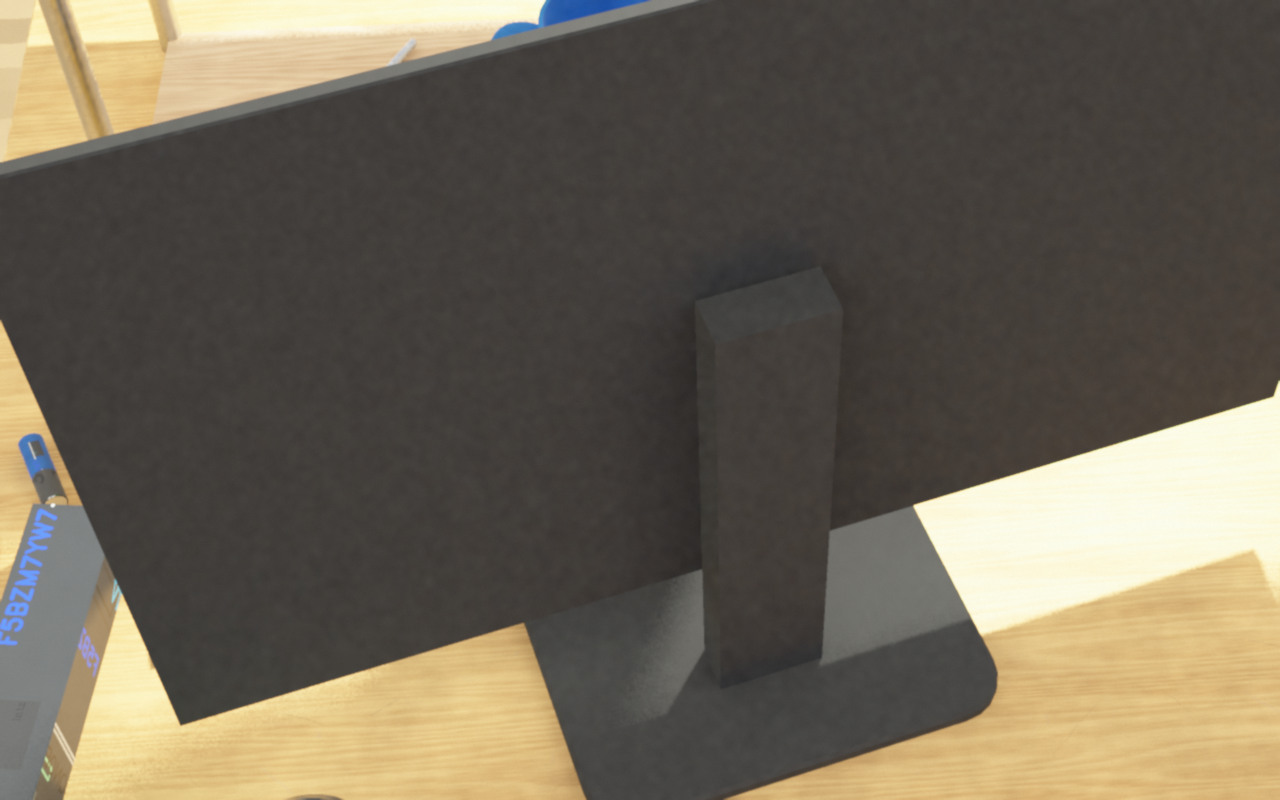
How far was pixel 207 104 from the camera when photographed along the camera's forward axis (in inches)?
50.88

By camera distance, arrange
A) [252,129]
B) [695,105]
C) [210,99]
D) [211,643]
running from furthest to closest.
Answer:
[210,99] > [211,643] > [695,105] > [252,129]

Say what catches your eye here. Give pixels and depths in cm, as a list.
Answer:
- battery [42,470]: 110.4 cm

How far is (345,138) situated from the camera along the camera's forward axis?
0.686 metres

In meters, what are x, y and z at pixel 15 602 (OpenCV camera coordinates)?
(-0.322, 0.104, 1.021)

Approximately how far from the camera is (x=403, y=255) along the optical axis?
2.420 feet

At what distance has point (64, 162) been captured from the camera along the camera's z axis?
65.5cm

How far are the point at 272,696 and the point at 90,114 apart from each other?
1.306 feet

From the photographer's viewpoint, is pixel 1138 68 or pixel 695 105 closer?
pixel 695 105

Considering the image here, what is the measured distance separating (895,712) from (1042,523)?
0.493 ft

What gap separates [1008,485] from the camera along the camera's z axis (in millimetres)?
1089

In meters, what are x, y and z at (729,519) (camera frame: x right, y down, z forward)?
(0.040, 0.054, 0.891)

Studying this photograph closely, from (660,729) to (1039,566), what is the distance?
8.88 inches

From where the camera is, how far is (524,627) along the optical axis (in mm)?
1044

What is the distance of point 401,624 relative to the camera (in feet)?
3.010

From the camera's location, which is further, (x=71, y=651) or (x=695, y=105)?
(x=71, y=651)

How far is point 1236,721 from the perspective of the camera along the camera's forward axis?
993 mm

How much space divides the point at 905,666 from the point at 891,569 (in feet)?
0.195
